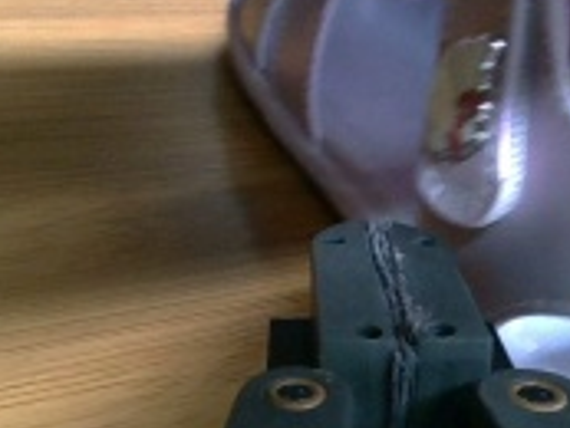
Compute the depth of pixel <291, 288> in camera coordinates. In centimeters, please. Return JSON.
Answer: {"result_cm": 13.3}
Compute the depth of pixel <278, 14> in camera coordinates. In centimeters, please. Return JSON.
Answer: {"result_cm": 15.5}
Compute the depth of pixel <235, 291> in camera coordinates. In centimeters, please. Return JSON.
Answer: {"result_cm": 13.0}
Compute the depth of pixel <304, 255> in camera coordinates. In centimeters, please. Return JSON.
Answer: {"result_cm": 14.1}
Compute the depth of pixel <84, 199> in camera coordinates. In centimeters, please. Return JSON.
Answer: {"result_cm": 14.0}
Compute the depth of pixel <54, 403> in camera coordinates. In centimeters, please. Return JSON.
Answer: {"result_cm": 10.8}
